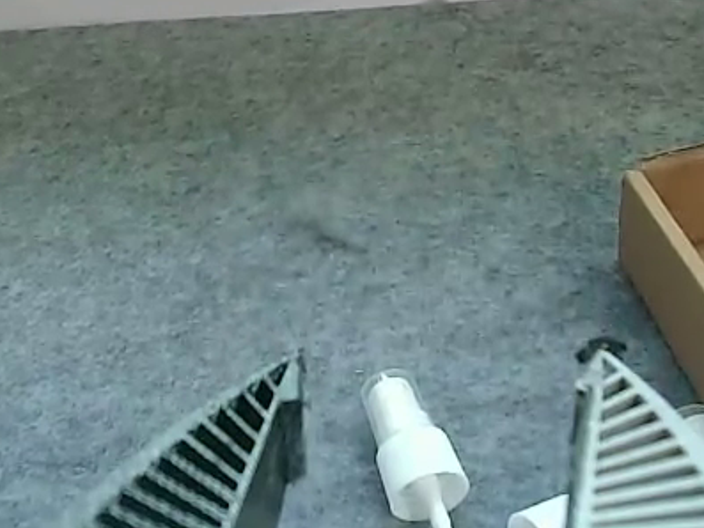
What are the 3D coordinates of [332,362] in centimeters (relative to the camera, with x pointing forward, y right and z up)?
(27.3, -0.7, -3.4)

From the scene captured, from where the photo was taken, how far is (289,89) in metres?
0.399

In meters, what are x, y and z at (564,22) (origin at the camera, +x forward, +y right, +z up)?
(0.414, 0.109, 0.124)

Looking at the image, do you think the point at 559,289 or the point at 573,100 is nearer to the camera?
the point at 559,289

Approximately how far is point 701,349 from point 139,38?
350 millimetres

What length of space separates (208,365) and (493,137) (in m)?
0.162

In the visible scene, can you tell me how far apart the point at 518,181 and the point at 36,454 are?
208 millimetres

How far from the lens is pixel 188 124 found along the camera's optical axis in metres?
0.386

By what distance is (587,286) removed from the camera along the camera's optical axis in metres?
0.284

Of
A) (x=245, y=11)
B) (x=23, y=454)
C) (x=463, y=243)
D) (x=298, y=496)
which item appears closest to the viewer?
(x=298, y=496)

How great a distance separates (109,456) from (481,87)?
237mm

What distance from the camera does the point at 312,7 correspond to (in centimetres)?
45.4

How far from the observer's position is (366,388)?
10.10 inches

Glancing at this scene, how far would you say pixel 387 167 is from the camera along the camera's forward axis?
34.5 cm

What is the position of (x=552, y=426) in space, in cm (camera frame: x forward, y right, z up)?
(24.6, 6.1, -4.9)

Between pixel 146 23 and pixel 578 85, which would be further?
pixel 146 23

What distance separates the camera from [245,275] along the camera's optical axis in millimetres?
308

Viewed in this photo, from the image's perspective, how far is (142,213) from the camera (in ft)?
1.124

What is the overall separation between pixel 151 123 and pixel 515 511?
0.851 ft

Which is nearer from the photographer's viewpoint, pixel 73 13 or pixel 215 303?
pixel 215 303

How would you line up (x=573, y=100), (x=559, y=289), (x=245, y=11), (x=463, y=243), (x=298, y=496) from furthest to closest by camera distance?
(x=245, y=11) → (x=573, y=100) → (x=463, y=243) → (x=559, y=289) → (x=298, y=496)

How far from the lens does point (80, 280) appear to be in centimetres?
31.7
